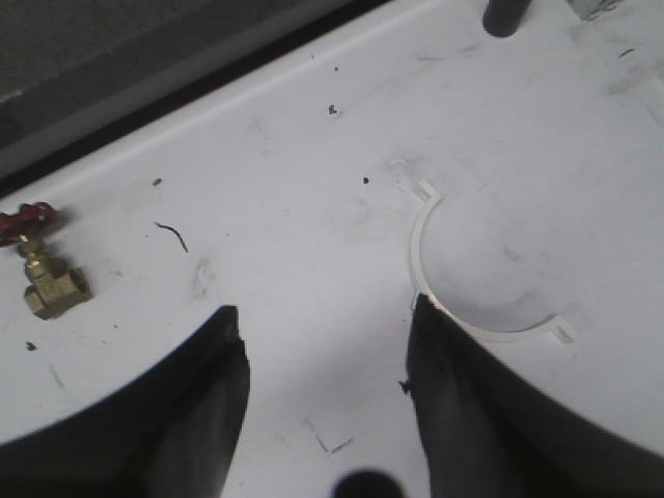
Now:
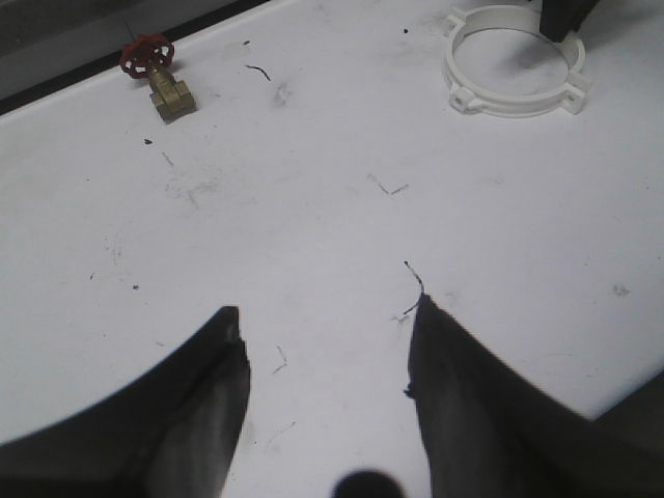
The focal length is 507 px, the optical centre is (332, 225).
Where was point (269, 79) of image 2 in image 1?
[186, 249]
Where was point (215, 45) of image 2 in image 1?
[116, 182]
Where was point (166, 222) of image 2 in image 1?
hidden
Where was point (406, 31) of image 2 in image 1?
[366, 181]
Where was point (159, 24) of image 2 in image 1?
[36, 157]
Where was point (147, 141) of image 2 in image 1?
[30, 346]
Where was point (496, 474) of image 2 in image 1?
on the gripper
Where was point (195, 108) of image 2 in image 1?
[89, 293]
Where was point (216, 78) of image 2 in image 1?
[117, 242]
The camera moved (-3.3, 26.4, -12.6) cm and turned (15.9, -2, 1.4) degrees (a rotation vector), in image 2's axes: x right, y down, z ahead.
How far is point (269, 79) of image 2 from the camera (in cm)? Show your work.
Same point in image 1: (186, 249)
Lens distortion: small
Without the rotation = (186, 249) rotated by (-15.9, 2, -1.4) degrees = (200, 398)
Disparity in y = 398 − 79 = 319 px
Pixels from centre = 398 − 225 = 173 px
Depth = (focal length × move down − pixels from centre × move ahead) ÷ disparity = (507 × 26.4 − 173 × (-12.6)) ÷ 319 = (13384.8 − (-2179.8)) ÷ 319 = 15564.6 ÷ 319 = 48.8 cm
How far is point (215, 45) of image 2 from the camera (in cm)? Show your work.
Same point in image 1: (116, 182)
Lens distortion: small
Without the rotation = (116, 182) rotated by (-15.9, 2, -1.4) degrees = (134, 329)
Disparity in y = 329 − 45 = 284 px
Pixels from centre = 329 − 225 = 104 px
Depth = (focal length × move down − pixels from centre × move ahead) ÷ disparity = (507 × 26.4 − 104 × (-12.6)) ÷ 284 = (13384.8 − (-1310.4)) ÷ 284 = 14695.2 ÷ 284 = 51.7 cm
